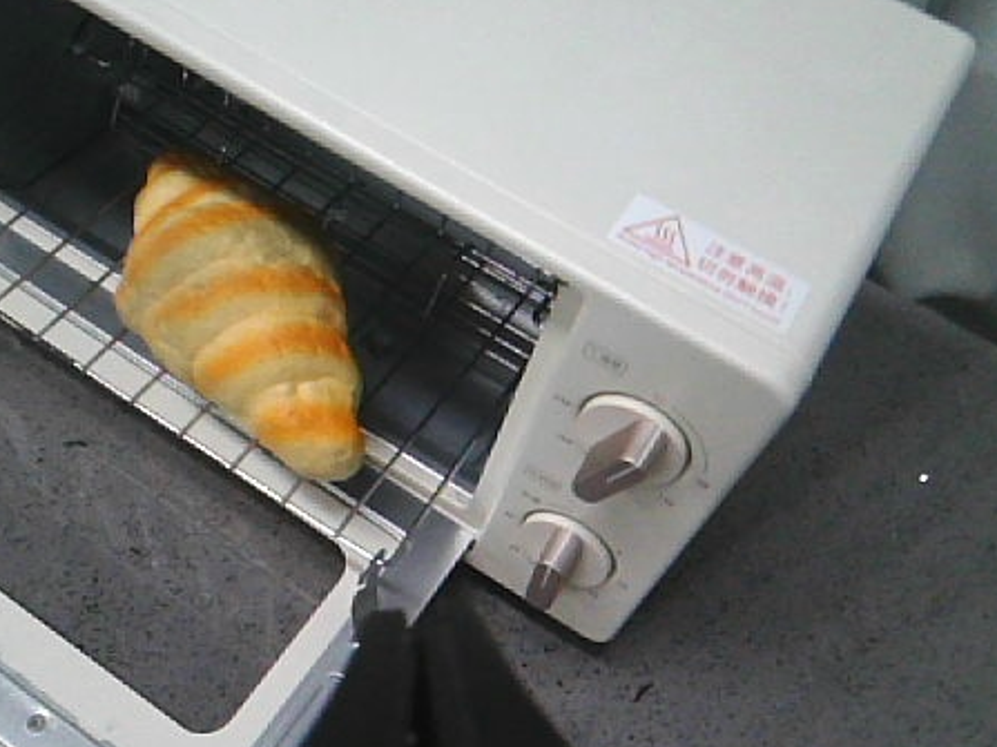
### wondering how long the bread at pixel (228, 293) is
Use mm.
approx. 111 mm

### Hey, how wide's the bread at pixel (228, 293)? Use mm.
approx. 69 mm

